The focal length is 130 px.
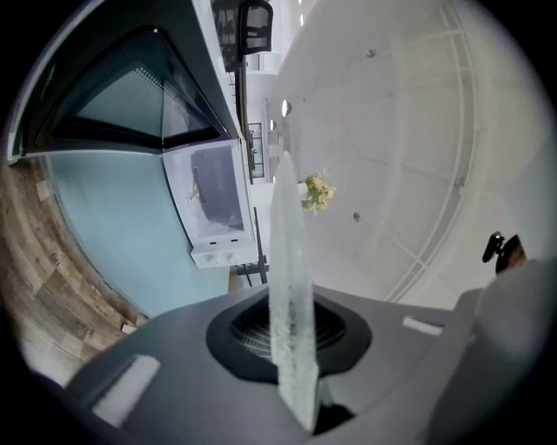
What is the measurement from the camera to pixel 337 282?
2.92 meters

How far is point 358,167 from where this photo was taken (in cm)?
285.8

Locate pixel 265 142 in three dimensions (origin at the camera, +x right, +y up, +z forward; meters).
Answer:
(-0.844, 4.102, 6.303)

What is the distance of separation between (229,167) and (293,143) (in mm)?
6116

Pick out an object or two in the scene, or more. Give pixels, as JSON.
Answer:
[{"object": "plate", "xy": [290, 286]}]

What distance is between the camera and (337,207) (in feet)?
12.77

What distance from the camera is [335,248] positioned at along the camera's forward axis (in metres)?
3.74

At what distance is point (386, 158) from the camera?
2060 mm

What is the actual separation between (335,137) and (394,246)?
325.8cm

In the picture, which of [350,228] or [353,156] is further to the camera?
[350,228]

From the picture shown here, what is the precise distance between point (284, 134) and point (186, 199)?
6564 millimetres

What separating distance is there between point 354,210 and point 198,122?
3709mm

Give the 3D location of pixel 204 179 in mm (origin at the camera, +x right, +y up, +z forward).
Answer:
(-224, 121, 345)

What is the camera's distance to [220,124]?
0.633 feet

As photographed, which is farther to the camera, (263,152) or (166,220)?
(263,152)

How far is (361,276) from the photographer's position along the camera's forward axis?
2.93 metres

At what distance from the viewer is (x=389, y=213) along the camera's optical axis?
88.43 inches

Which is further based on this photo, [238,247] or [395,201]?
[395,201]
